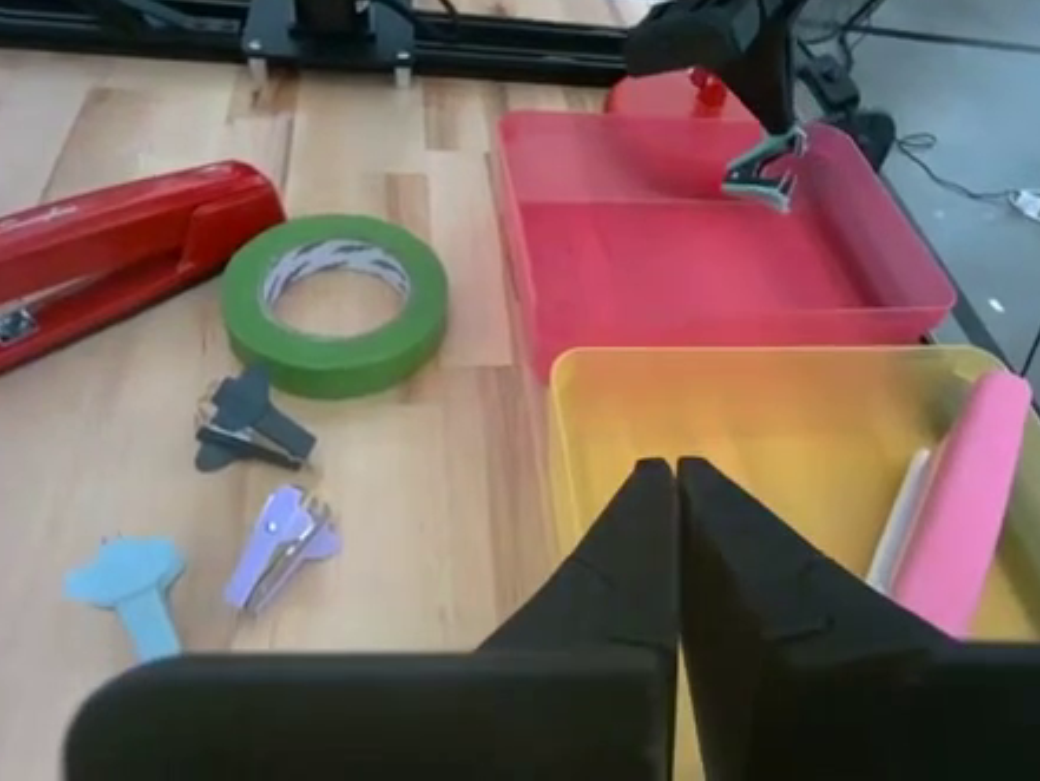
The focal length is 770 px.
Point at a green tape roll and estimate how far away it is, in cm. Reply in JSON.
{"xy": [321, 366], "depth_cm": 38.3}
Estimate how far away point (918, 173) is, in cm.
232.0
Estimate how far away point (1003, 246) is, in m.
2.14
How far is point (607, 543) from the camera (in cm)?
7.6
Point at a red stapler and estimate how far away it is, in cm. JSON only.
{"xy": [38, 274], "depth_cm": 36.5}
